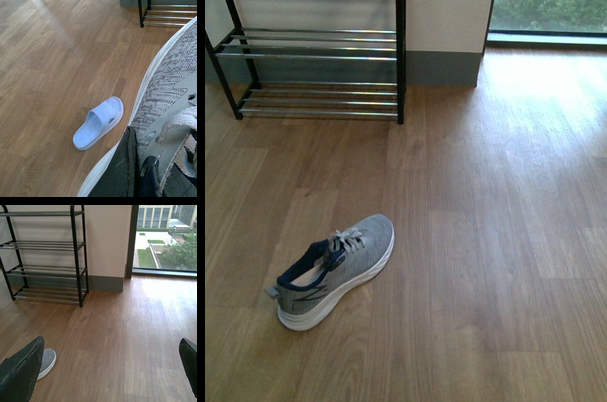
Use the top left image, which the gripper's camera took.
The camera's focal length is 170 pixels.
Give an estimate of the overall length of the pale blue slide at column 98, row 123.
The longest visible dimension of the pale blue slide at column 98, row 123 is 22.6 centimetres.
